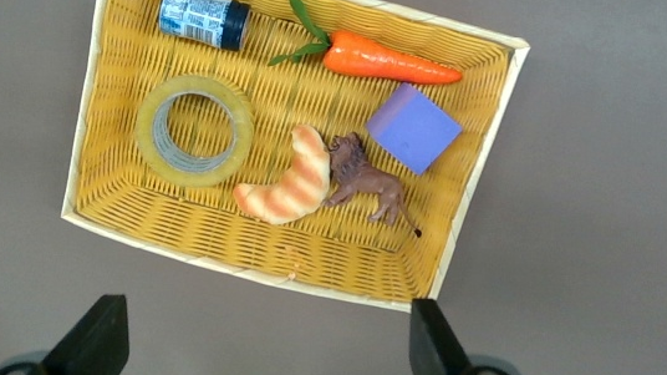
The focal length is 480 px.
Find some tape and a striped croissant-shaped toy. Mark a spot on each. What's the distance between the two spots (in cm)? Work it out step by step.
Tape: pixel (182, 168), depth ~ 47.7 cm
Striped croissant-shaped toy: pixel (279, 203), depth ~ 49.8 cm
Gap in the image plane ~ 10.2 cm
Depth gap = 49.8 - 47.7 = 2.1 cm
Distance = sqrt(gap in the image plane**2 + depth gap**2) = sqrt(10.2**2 + 2.1**2) = 10.4 cm
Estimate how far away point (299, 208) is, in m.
0.50
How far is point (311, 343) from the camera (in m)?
0.57
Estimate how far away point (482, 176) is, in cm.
52.9
